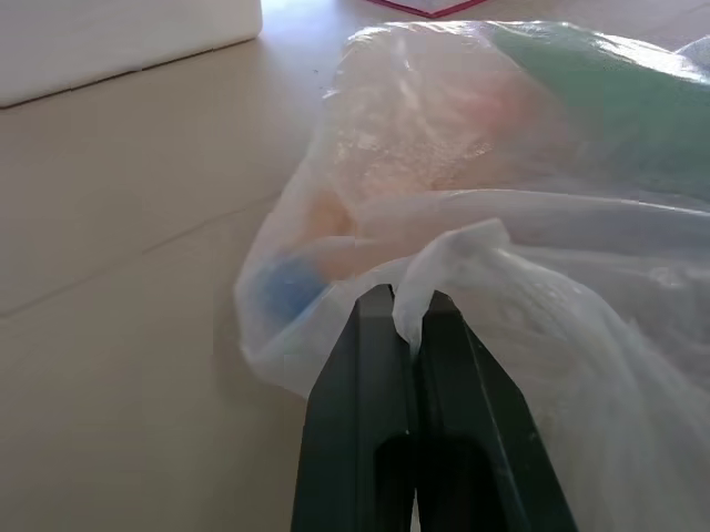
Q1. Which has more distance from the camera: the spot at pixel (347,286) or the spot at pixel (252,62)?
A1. Looks like the spot at pixel (252,62).

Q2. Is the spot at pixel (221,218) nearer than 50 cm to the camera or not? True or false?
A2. True.

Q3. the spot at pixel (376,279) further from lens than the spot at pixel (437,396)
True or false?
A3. True.

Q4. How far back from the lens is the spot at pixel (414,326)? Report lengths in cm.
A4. I'd say 7.1 cm.

